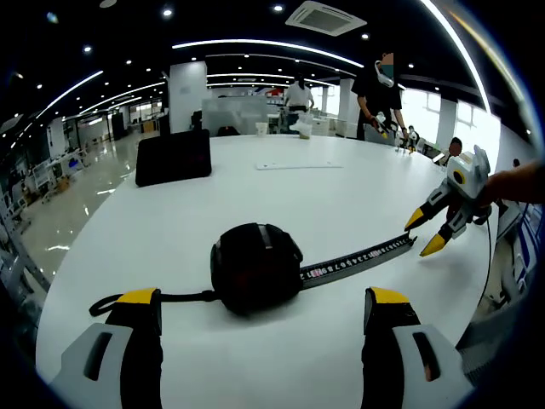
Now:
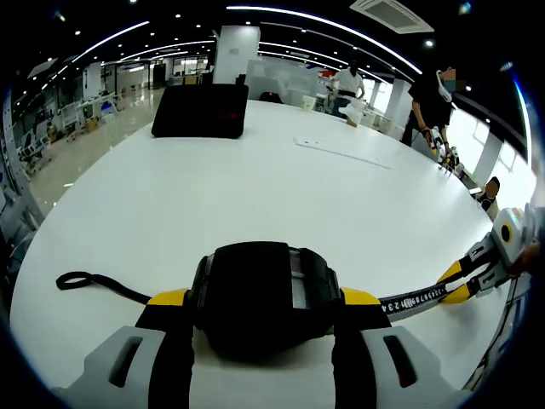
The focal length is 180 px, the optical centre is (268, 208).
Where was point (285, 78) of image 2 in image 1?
[237, 108]
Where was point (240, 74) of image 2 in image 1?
[194, 112]
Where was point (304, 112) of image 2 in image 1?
[260, 138]
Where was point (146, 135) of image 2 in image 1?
[130, 186]
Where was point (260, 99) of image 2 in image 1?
[218, 134]
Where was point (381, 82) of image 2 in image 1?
[329, 86]
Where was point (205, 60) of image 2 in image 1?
[159, 103]
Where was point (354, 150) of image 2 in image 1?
[308, 161]
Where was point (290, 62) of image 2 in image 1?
[239, 89]
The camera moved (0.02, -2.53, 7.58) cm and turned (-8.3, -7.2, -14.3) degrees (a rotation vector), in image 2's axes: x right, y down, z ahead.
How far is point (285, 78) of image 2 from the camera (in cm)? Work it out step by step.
Match in image 1: (237, 108)
Lens distortion: too large to triangulate
Estimated depth ≈ 87.0 cm
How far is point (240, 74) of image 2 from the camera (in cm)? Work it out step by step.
Match in image 1: (194, 112)
Lens distortion: too large to triangulate
Estimated depth ≈ 357.3 cm
